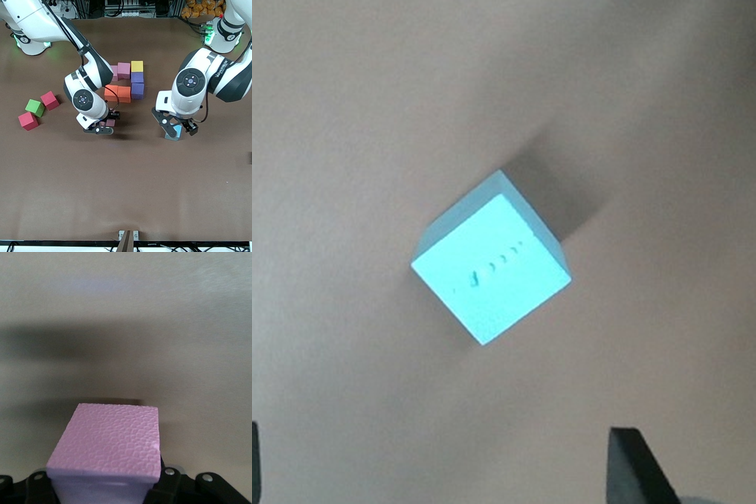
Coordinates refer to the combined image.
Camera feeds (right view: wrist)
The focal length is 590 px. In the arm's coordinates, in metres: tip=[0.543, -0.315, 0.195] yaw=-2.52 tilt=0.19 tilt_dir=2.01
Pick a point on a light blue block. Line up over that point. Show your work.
Light blue block: pixel (490, 258)
Spot straight below the gripper: (461, 280)
Offset right in the image ≈ 0.015 m
Offset up in the image ≈ 0.011 m
Image right, in the arm's axes = (cos(yaw), sin(yaw)) = (cos(-2.52), sin(-2.52)) = (-0.813, -0.582)
Image up, in the arm's axes = (-sin(yaw), cos(yaw)) = (0.582, -0.813)
Move = offset right × image right + offset up × image up = 0.015 × (-0.813, -0.582) + 0.011 × (0.582, -0.813) = (-0.006, -0.018) m
Target = tip + move = (0.543, -0.315) + (-0.006, -0.018) = (0.537, -0.333) m
Distance to move = √((-0.006)² + (-0.018)²) = 0.019 m
Lined up before moving (within 0.02 m)? 0.019 < 0.02, so yes
